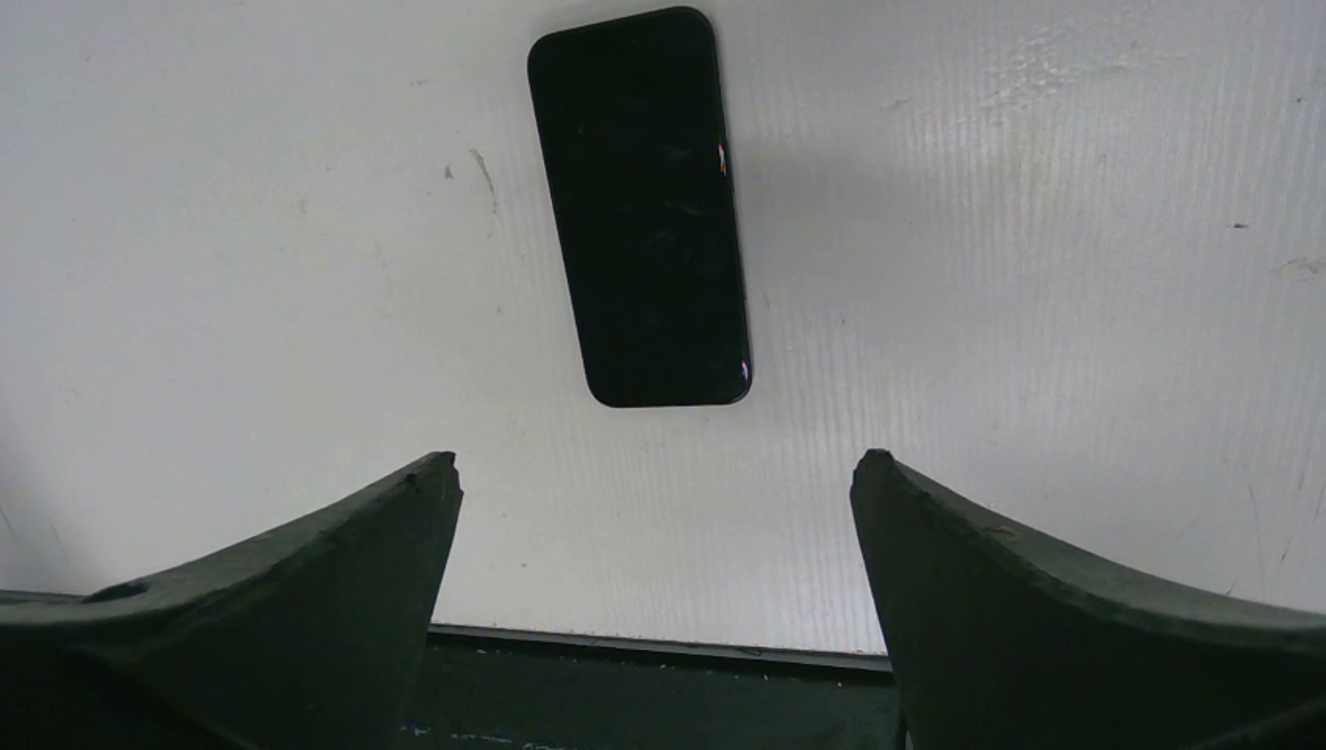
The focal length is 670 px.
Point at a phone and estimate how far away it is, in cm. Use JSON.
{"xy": [623, 74], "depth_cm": 24.6}
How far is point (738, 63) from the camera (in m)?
0.24
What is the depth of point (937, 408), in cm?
26.2
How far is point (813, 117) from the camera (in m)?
0.24
